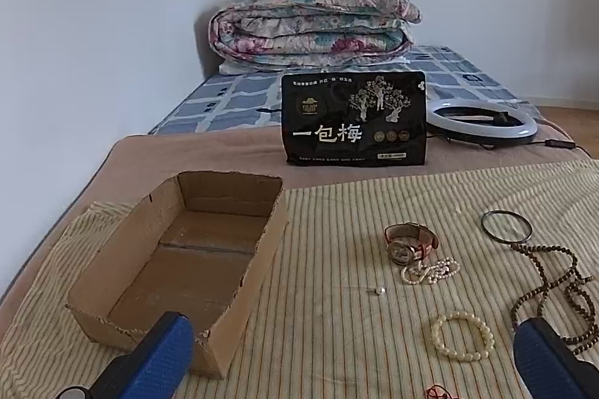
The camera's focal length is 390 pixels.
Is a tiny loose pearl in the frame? Yes
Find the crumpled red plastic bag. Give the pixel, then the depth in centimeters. I don't see any crumpled red plastic bag in this image.
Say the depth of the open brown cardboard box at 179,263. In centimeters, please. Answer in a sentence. The open brown cardboard box at 179,263 appears at a camera distance of 42.6 centimeters.
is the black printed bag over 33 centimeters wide No
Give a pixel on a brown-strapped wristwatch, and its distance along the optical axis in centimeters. 409,241, 45.9 centimeters
